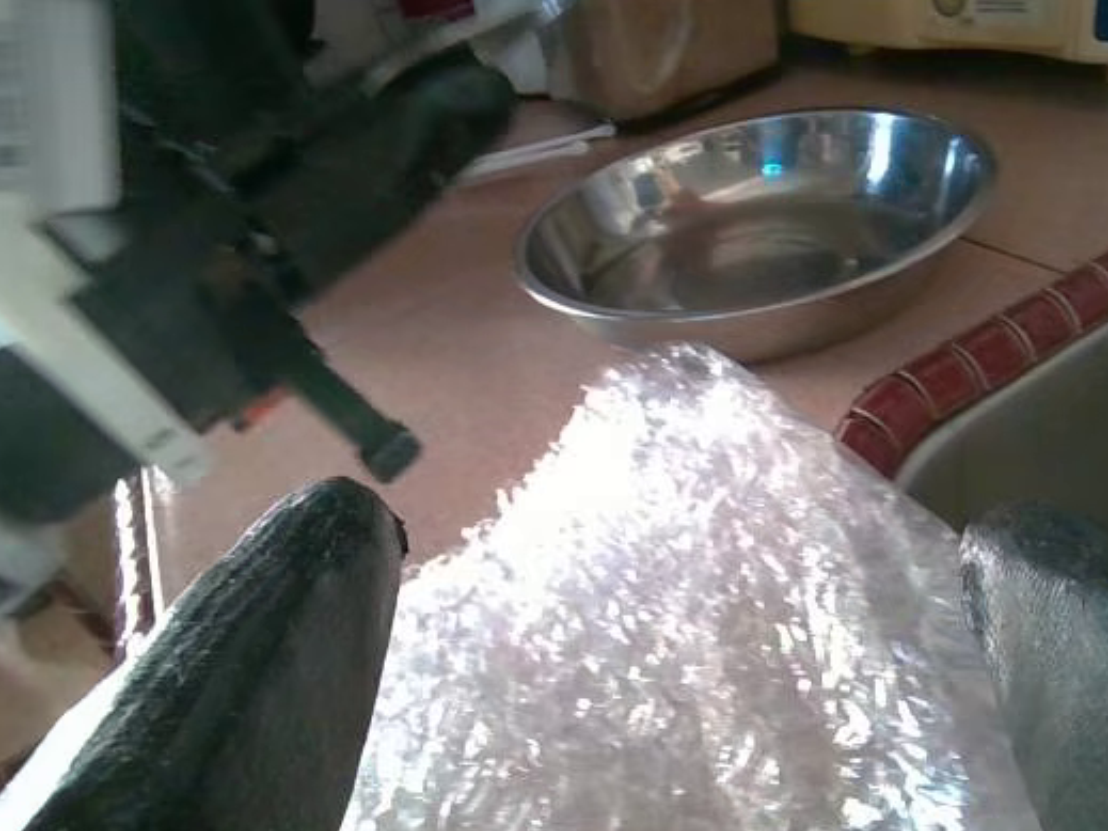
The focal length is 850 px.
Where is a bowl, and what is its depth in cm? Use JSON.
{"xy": [776, 233], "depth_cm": 33.7}
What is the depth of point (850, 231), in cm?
31.5
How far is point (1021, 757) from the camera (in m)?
0.085
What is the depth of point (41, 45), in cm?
13.0
